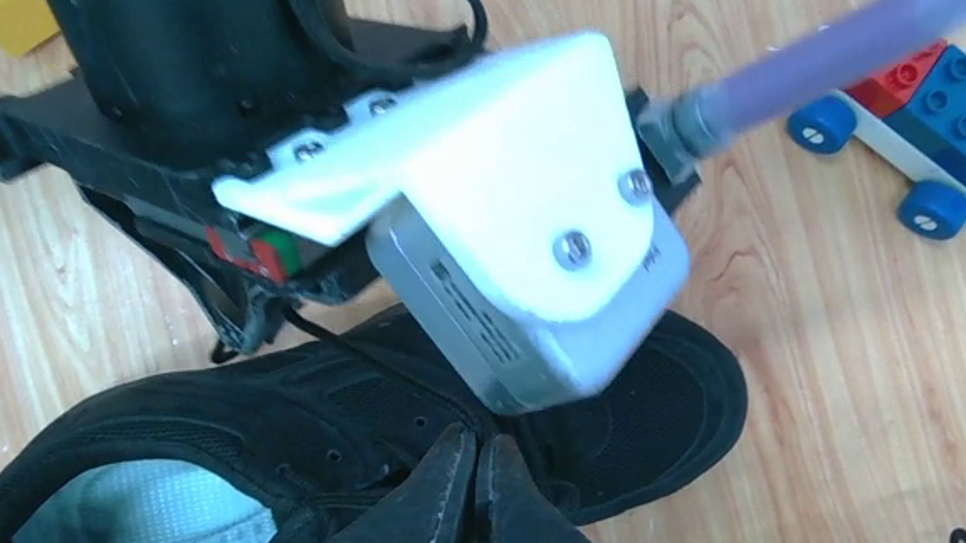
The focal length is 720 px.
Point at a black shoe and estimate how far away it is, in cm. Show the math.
Location: (299, 422)
Edges: (0, 474), (744, 385)
Size in the image = sqrt((744 - 0)^2 + (474 - 385)^2) = 749 px
Physical size: about 24.5 cm
Distance = focal length * physical size / size in the image = 720 * 24.5 / 749 = 23.6 cm
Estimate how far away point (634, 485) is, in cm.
25.7
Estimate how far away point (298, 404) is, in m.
0.23
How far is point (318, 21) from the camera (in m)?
0.14
